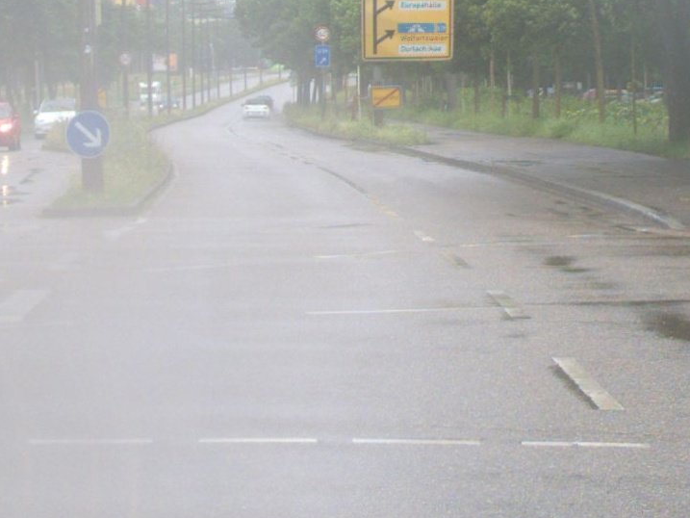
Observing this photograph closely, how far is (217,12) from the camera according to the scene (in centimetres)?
4192

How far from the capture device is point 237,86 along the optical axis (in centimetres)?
4182

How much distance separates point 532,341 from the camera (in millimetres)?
19195

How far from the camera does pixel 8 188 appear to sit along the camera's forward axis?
41.7 m

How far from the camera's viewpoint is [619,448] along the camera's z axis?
45.7 feet
